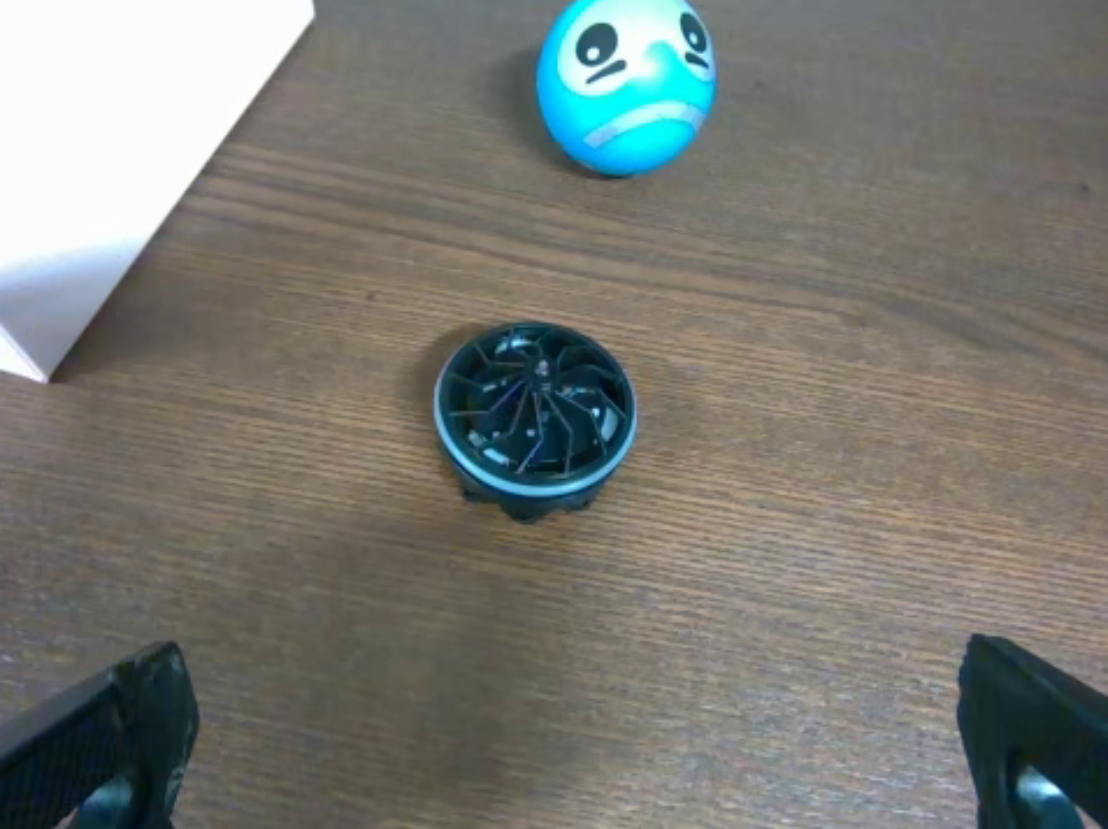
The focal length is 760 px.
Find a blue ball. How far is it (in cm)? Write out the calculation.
Pixel: (626, 73)
Edge pixels: (537, 84), (714, 84)
Size in pixels = 714 - 537 = 177 px
True size ≈ 5.7 cm
Depth = focal length · true size / size in pixels = 760 · 5.7 / 177 = 24.5 cm
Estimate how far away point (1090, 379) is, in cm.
25.0
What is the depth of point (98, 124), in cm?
20.3
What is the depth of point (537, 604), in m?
0.19
